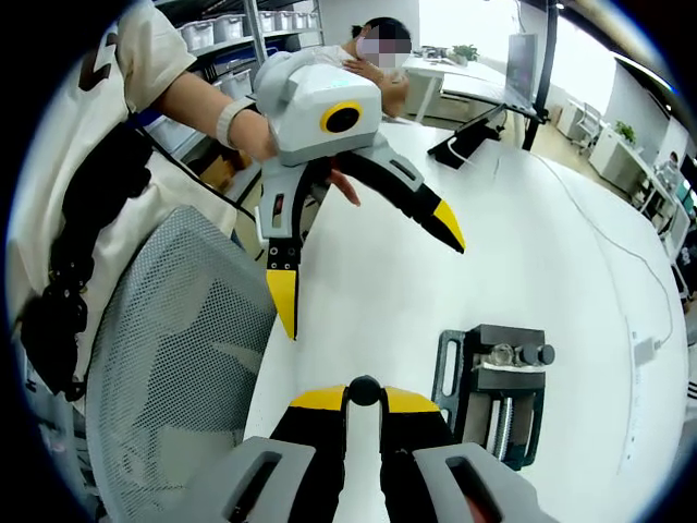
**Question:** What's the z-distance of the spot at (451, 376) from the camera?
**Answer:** 205 mm

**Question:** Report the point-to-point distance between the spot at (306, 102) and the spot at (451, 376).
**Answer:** 253 mm

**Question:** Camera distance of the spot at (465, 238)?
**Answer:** 289 mm

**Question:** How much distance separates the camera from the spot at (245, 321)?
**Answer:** 244 mm

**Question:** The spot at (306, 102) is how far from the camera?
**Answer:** 96 mm

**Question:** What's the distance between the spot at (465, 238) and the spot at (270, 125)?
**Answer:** 267 mm

